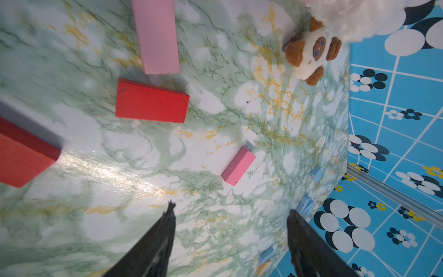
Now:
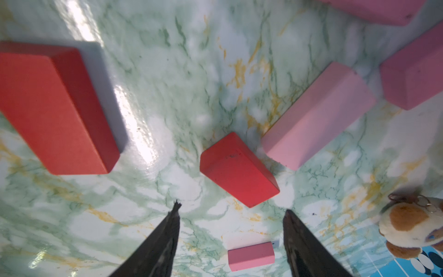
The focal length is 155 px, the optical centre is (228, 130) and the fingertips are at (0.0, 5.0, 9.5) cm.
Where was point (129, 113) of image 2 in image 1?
[36, 114]
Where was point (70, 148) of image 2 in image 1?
[11, 158]
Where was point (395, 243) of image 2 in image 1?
[306, 76]
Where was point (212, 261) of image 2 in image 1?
[220, 192]
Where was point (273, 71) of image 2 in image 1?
[97, 17]
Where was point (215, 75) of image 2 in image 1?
[63, 46]
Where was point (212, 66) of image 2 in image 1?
[54, 42]
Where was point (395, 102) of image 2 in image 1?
out of view
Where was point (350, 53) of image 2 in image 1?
out of view
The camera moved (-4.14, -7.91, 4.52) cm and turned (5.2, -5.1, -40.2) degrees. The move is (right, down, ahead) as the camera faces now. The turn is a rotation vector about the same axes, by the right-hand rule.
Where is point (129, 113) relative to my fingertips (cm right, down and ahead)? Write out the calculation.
Match in image 1: (36, 114)
Lens distortion: small
With the camera's turn undone = (36, 114) rotated by (-5.2, 5.1, 40.2) degrees = (116, 27)
Disparity in y = 27 − 113 = -86 px
Pixels from centre = 27 − 130 = -103 px
Depth = (focal length × move down − pixels from centre × move ahead) ÷ disparity = (155 × (-7.91) − (-103) × 4.52) ÷ (-86) = (-1226.05 − (-465.56)) ÷ (-86) = -760.49 ÷ (-86) = 8.8 cm
Right of the camera = (x − centre x) × depth ÷ focal length = (129 − 228) × 8.8 ÷ 155 = -5.6 cm
Down from the camera = (y − centre y) × depth ÷ focal length = (113 − 130) × 8.8 ÷ 155 = -1.0 cm
From the fingertips = (right, down, depth) − fingertips = (-5.6, -1.0, 8.8) − (0.0, 5.0, 9.5) = (-5.6, -6.0, -0.7) cm
Is that point where the fingertips would close? no
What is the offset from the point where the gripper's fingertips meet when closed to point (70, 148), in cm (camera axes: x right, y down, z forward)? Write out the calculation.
Match in image 1: (11, 158)
Lens distortion: small
With the camera's turn undone = (11, 158) rotated by (-5.2, 5.1, 40.2) degrees = (74, 42)
Disparity in y = 42 − 148 = -106 px
Pixels from centre = 42 − 130 = -88 px
Depth = (focal length × move down − pixels from centre × move ahead) ÷ disparity = (155 × (-7.91) − (-88) × 4.52) ÷ (-106) = (-1226.05 − (-397.76)) ÷ (-106) = -828.29 ÷ (-106) = 7.8 cm
Right of the camera = (x − centre x) × depth ÷ focal length = (70 − 228) × 7.8 ÷ 155 = -8.0 cm
Down from the camera = (y − centre y) × depth ÷ focal length = (148 − 130) × 7.8 ÷ 155 = 0.9 cm
From the fingertips = (right, down, depth) − fingertips = (-8.0, 0.9, 7.8) − (0.0, 5.0, 9.5) = (-8.0, -4.1, -1.7) cm
Is that point where the fingertips would close? no
